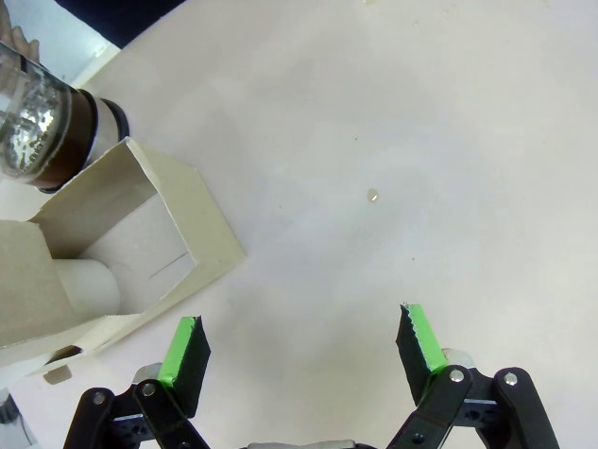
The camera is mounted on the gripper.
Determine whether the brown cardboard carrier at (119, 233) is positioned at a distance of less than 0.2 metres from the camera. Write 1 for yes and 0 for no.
0
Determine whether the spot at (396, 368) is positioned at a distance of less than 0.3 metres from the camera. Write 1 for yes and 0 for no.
1
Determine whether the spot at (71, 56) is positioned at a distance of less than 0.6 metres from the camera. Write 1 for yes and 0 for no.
0
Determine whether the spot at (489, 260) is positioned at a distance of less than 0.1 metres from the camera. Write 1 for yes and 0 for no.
0
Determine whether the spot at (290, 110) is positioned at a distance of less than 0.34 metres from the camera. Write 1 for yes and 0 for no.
1
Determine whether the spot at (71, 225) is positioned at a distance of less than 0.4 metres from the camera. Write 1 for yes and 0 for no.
1
